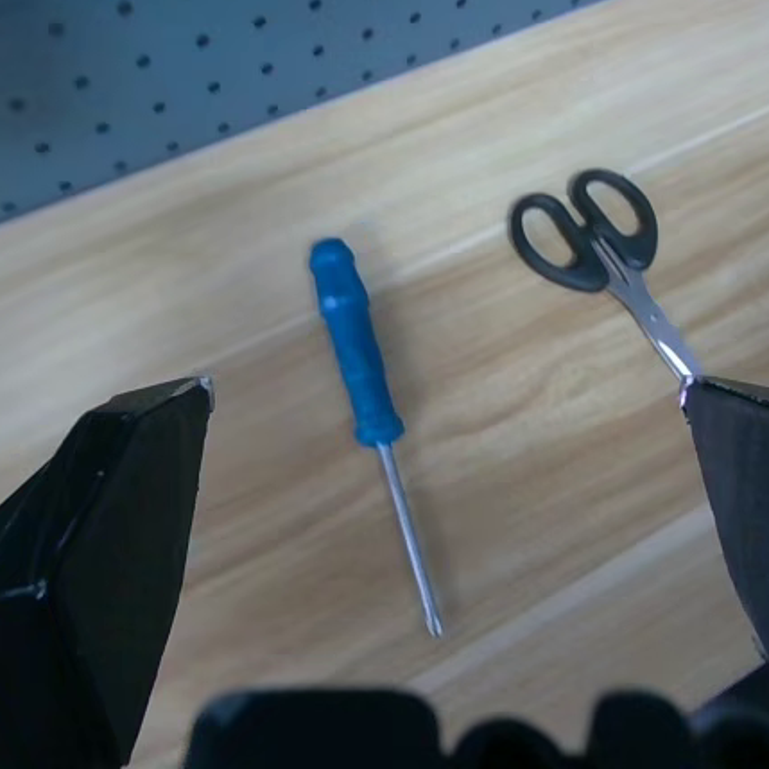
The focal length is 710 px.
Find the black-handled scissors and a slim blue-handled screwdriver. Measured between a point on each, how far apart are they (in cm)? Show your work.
Black-handled scissors: pixel (610, 262), depth ≈ 30.7 cm
Slim blue-handled screwdriver: pixel (343, 298), depth ≈ 28.0 cm
Offset in the image plane ≈ 11.5 cm
Depth offset = 30.7 - 28.0 = 2.7 cm
Straight-line distance = √(offset in the image plane² + depth offset²) = √(11.5² + 2.7²) = 11.8 cm
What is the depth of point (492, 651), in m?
0.240
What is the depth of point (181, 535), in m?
0.090
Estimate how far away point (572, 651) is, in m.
0.239
